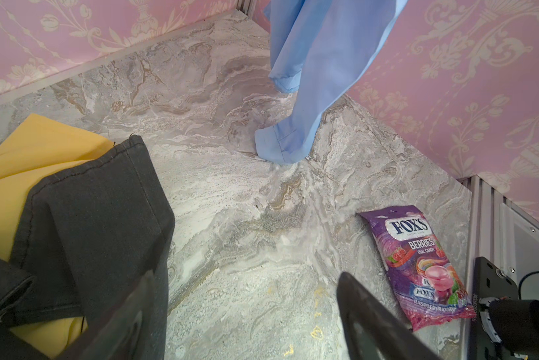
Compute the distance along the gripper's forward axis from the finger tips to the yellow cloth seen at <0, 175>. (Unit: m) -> 0.148
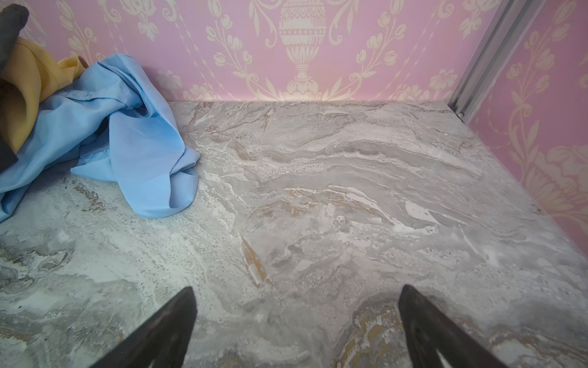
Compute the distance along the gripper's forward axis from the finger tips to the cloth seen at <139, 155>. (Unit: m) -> 0.197
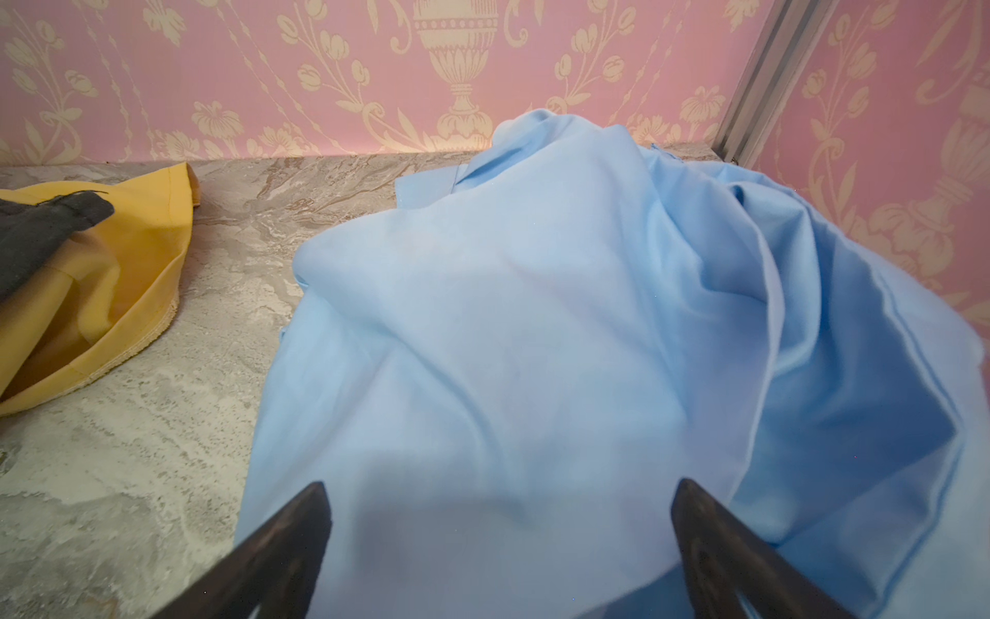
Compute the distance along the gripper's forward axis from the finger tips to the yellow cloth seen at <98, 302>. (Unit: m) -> 0.118
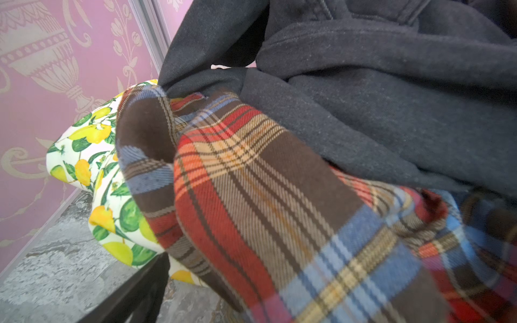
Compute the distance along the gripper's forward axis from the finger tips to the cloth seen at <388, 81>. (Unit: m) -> 0.036
